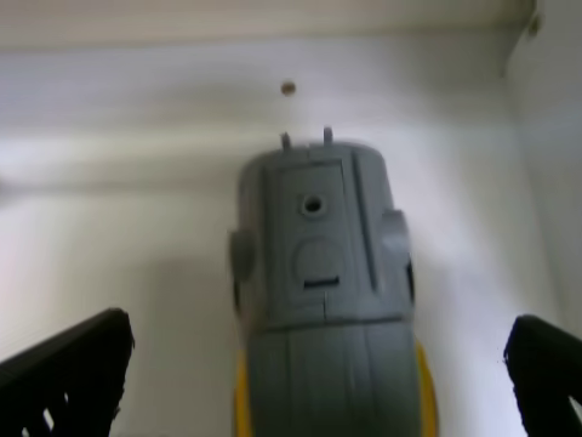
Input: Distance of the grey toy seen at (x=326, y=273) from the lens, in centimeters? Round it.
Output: 10cm
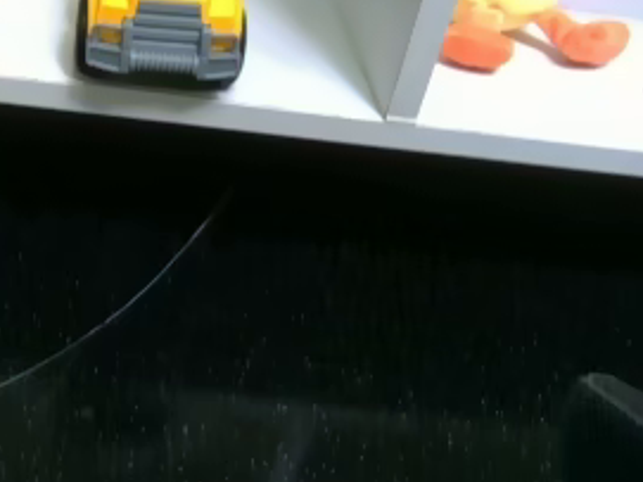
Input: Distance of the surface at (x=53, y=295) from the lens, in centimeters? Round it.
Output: 31cm
